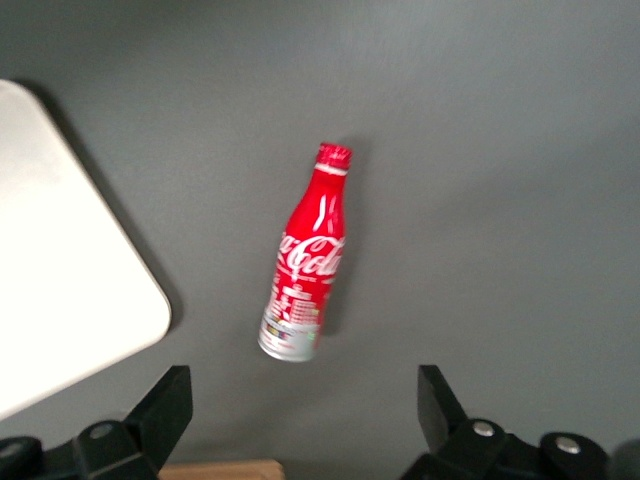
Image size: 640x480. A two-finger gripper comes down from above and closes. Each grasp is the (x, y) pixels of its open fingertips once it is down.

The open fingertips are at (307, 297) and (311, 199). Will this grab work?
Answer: No

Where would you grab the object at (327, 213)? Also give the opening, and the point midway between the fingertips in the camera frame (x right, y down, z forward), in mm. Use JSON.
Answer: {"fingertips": [[269, 242], [350, 263]], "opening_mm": 71, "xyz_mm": [-12, 11, 331]}

